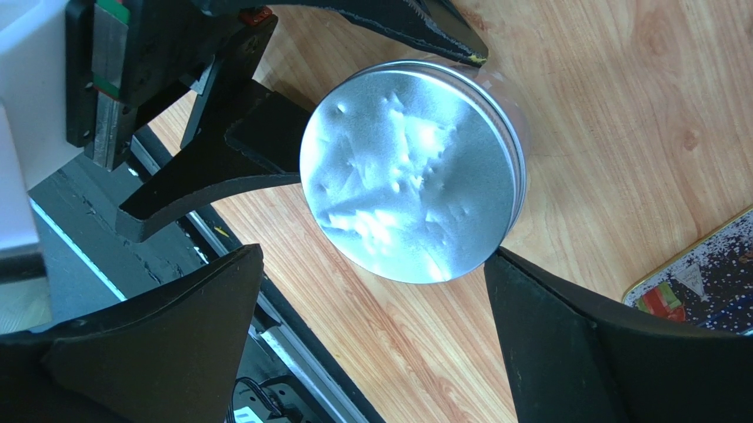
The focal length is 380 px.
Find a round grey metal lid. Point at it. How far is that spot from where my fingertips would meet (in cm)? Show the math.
Where the fingertips would meet: at (370, 253), depth ≈ 14.9 cm
Round grey metal lid: at (409, 178), depth ≈ 12.9 cm
Ahead = object depth - fingertip depth = 12.9 - 14.9 = -2.0 cm
Right of the fingertips ≈ 1.3 cm
Down from the fingertips ≈ -2.8 cm
Total distance = √(ahead² + right² + down²) = √((-2.0)² + 1.3² + (-2.8)²) = 3.7 cm
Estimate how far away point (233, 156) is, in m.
0.167
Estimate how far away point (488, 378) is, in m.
0.269
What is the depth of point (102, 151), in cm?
12.4
